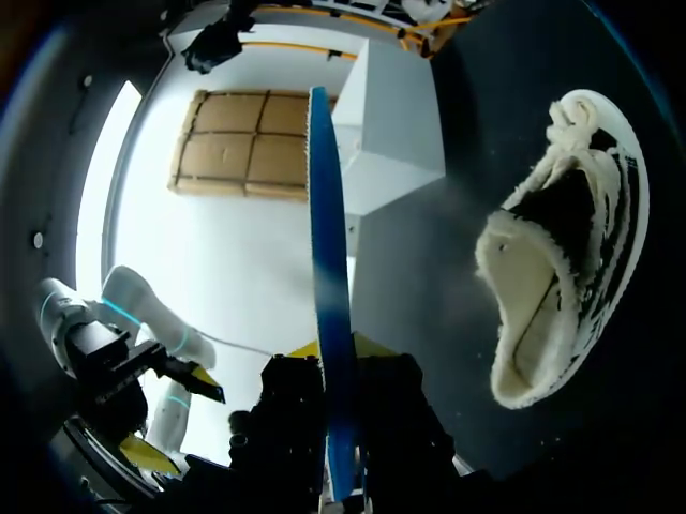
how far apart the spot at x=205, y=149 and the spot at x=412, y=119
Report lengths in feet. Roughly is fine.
Looks like 5 ft.

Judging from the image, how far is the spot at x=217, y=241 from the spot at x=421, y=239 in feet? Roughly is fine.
Around 4 ft, point to point.

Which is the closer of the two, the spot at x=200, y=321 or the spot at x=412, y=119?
The spot at x=412, y=119 is the nearer one.

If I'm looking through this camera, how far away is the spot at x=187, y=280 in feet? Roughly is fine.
Around 4 ft.

